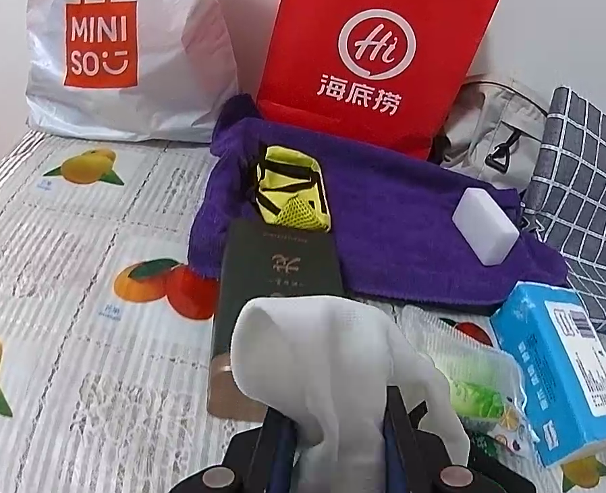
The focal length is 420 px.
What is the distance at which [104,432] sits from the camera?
211 mm

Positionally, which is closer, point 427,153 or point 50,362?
point 50,362

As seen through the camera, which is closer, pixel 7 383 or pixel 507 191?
pixel 7 383

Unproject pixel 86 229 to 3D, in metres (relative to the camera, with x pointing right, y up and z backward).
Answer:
(-0.188, 0.019, -0.327)

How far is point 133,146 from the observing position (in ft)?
1.397

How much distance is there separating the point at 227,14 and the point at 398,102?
258 millimetres

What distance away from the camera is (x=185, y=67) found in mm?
366

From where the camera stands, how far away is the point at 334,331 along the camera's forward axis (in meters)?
0.110

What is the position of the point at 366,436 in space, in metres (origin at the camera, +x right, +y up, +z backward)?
(0.015, -0.047, -0.095)

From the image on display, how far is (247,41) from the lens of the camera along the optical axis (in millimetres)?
516

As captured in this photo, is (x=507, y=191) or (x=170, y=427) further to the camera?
(x=507, y=191)

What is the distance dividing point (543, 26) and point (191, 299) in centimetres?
61.3

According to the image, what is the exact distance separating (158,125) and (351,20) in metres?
0.233

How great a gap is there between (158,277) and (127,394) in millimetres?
101

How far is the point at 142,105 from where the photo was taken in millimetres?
385

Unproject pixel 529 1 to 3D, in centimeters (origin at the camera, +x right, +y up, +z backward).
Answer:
(31.9, 37.4, -46.7)

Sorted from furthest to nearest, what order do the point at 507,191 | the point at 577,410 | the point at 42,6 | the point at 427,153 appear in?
the point at 427,153
the point at 507,191
the point at 42,6
the point at 577,410

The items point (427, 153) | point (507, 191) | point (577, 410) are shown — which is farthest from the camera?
point (427, 153)

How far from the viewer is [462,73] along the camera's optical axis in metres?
0.435

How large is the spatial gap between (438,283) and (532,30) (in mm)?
460

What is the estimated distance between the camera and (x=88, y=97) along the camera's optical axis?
1.205 feet

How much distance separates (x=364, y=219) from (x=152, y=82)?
25.6cm

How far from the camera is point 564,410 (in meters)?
0.251
